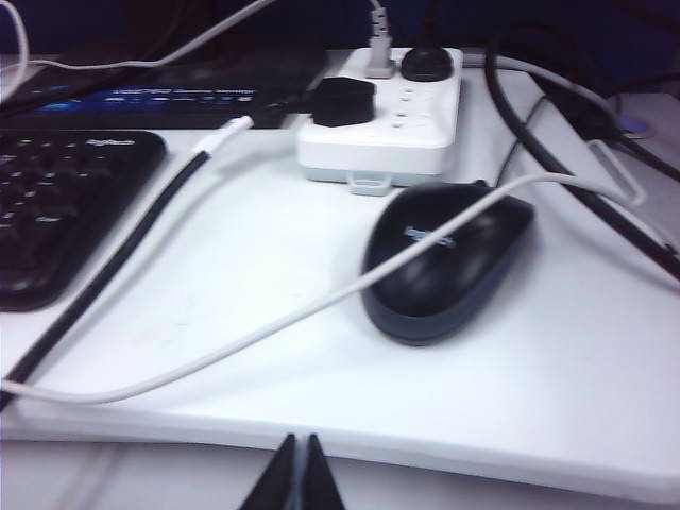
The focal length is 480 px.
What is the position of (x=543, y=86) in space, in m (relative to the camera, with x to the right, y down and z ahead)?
(0.177, -0.150, 0.437)

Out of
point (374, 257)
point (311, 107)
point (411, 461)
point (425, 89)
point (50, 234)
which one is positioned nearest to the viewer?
point (411, 461)

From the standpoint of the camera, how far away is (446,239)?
0.187 m

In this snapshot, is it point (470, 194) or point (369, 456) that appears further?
point (470, 194)

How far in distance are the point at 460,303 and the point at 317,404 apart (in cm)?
6.4

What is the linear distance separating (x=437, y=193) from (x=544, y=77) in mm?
293

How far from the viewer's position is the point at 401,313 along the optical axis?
180 millimetres

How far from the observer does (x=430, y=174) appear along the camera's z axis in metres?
0.281

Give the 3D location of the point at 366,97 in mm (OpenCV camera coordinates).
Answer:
(12, -92, 285)

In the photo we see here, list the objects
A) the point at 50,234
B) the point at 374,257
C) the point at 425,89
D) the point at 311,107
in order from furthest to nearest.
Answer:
the point at 425,89 > the point at 311,107 > the point at 50,234 > the point at 374,257

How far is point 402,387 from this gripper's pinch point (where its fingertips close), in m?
0.087

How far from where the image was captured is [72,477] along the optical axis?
0.197m

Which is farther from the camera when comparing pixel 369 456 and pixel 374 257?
pixel 374 257

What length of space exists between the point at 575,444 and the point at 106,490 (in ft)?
0.581

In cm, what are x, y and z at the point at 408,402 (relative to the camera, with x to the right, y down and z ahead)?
(2.2, 5.3, 17.2)

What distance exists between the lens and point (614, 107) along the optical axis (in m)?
0.485

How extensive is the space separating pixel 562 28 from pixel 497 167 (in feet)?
1.039

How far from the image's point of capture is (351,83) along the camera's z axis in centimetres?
29.2

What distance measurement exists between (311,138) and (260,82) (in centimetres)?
15.9

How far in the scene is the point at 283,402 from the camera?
17.4cm

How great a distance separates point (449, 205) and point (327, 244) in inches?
2.75

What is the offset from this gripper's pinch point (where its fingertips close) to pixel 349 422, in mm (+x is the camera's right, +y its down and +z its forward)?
(10, 21, 71)

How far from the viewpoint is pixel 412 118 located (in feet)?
0.971

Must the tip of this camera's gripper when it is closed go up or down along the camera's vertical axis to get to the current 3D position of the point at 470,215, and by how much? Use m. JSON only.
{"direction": "up", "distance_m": 0.052}

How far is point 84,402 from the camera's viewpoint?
0.169 meters

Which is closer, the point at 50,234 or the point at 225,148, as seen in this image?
the point at 50,234

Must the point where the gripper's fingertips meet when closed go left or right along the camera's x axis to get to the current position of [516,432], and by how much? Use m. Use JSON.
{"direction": "right", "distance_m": 0.066}
